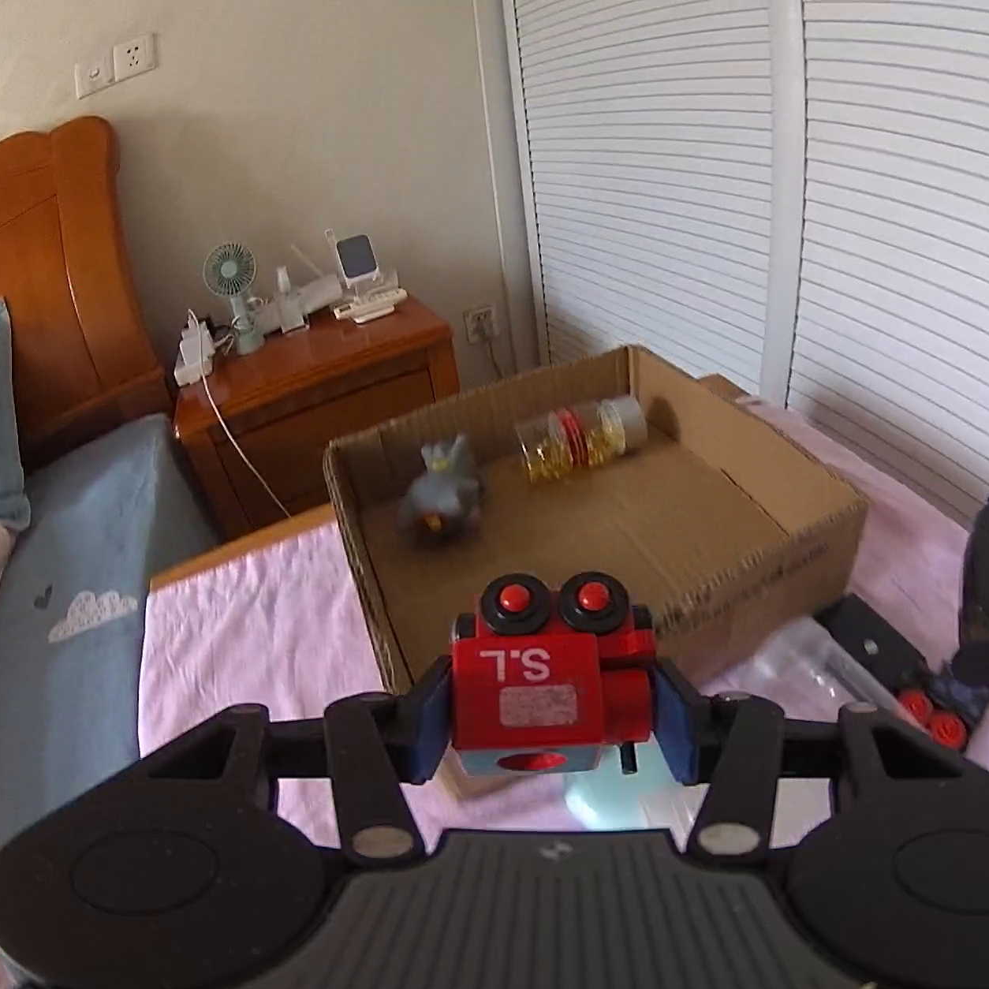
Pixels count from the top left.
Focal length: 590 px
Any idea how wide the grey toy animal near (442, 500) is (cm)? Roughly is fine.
4 centimeters.
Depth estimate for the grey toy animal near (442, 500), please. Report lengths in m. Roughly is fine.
0.35 meters.
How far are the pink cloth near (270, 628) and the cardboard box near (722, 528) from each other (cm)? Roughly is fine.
30 centimeters.
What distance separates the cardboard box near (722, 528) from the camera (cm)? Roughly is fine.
36 centimeters.
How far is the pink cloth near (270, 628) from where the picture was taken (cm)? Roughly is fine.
35 centimeters.
